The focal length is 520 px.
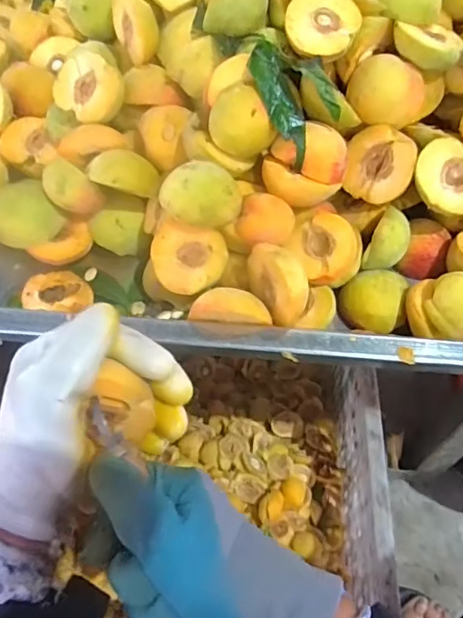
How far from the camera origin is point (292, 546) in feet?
1.949

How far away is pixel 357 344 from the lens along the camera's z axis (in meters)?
0.390

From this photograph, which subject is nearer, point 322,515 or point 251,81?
point 251,81

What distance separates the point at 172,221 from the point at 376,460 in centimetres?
31.5

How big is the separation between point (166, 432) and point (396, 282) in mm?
242

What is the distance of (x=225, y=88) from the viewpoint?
1.344 ft

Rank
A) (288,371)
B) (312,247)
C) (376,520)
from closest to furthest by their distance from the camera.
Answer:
(312,247)
(376,520)
(288,371)

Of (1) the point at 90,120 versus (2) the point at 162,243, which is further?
(1) the point at 90,120

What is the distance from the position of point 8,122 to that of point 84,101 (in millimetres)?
115

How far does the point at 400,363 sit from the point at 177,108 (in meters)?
0.297

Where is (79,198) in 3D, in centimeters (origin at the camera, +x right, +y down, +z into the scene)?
(-13.5, -9.8, 45.7)

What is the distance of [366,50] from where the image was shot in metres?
0.443

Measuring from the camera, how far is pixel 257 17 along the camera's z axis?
426mm

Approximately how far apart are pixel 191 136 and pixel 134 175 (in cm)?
5.9

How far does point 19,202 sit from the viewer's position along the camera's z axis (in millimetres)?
473

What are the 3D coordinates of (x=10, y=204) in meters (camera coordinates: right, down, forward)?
(-0.201, -0.095, 0.469)

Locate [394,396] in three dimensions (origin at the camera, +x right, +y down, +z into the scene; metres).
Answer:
(0.238, 0.127, 0.753)

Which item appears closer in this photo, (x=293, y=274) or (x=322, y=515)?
(x=293, y=274)

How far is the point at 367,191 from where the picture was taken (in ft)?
1.508

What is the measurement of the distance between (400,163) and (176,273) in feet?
0.704

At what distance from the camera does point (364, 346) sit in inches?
15.24

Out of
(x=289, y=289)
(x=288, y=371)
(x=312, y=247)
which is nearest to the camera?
(x=289, y=289)

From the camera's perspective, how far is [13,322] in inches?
16.20
